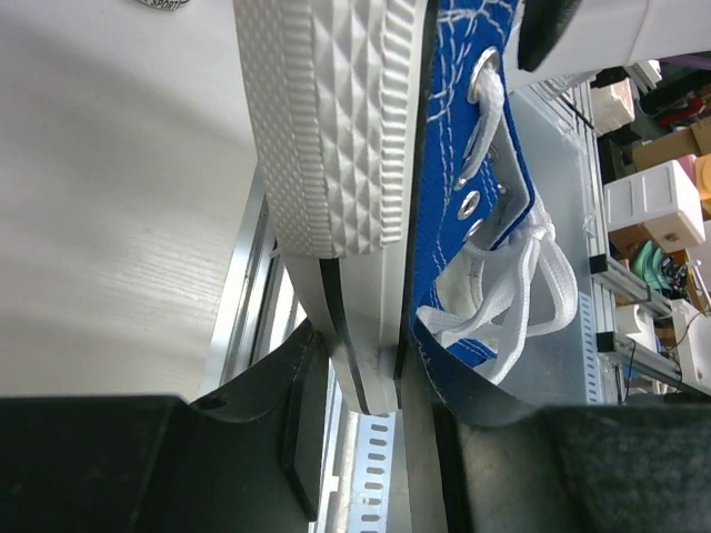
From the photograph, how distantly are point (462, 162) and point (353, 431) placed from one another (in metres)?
0.271

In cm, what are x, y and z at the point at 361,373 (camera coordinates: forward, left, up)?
(12.8, 0.0, -3.1)

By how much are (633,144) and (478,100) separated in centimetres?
438.5

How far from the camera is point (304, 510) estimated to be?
0.276ft

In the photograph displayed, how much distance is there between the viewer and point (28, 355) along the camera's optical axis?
22.7cm

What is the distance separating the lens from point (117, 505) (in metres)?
0.030

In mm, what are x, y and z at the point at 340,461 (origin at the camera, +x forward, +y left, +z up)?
(327, 16, -147)

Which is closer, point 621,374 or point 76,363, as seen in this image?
point 76,363

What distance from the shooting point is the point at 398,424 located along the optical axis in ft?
1.211

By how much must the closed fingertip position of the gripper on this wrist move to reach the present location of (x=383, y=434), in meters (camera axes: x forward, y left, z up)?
(0.208, -0.018, -0.119)

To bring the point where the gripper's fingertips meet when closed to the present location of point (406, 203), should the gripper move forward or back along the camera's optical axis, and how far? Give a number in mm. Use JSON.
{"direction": "back", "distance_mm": 54}

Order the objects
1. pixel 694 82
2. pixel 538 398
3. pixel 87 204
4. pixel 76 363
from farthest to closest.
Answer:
pixel 694 82 → pixel 538 398 → pixel 87 204 → pixel 76 363

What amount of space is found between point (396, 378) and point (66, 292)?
0.689 feet

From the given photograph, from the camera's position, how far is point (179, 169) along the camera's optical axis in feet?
0.993

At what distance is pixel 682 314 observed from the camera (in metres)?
0.799

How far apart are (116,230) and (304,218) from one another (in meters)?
0.227

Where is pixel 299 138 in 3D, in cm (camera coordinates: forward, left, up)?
(7.9, 1.1, 2.3)

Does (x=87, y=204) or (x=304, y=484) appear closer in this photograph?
(x=304, y=484)

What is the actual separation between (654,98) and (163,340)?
17.417 feet

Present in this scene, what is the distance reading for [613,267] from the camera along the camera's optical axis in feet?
2.248

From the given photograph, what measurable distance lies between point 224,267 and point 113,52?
164mm

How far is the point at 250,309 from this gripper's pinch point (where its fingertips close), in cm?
18.4

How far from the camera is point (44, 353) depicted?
231 millimetres

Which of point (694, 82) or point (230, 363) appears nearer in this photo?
point (230, 363)

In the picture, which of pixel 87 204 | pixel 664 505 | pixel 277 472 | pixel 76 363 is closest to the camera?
pixel 664 505

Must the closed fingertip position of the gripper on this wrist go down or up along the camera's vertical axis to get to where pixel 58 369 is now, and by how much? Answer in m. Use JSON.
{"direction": "down", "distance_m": 0.036}

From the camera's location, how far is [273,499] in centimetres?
6.5
